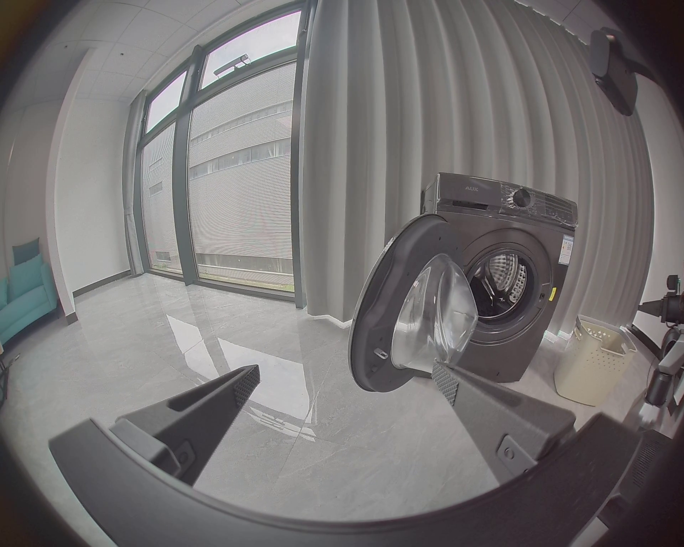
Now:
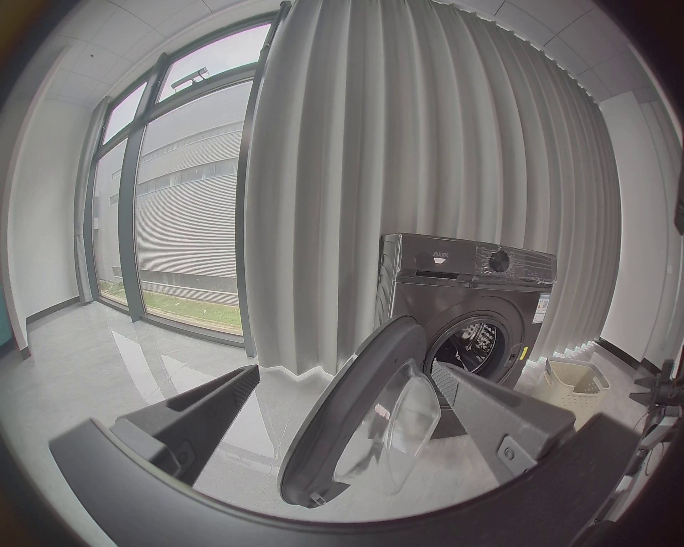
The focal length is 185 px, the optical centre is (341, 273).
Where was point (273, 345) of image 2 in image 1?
[322, 292]
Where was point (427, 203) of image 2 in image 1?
[462, 162]
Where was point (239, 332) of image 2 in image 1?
[291, 288]
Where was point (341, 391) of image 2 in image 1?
[406, 236]
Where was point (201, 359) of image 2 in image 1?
[253, 310]
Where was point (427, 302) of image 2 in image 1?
[463, 229]
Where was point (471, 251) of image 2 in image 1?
[497, 188]
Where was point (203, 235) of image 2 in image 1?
[257, 201]
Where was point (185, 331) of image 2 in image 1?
[237, 289]
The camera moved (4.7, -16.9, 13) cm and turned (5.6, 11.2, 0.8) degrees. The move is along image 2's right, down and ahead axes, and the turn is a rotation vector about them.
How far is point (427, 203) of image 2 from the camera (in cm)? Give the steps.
Match in image 1: (462, 162)
Lens distortion: too large to triangulate
Depth ≈ 80.6 cm
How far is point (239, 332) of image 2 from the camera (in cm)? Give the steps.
Match in image 1: (291, 288)
Lens distortion: too large to triangulate
Depth ≈ 127.1 cm
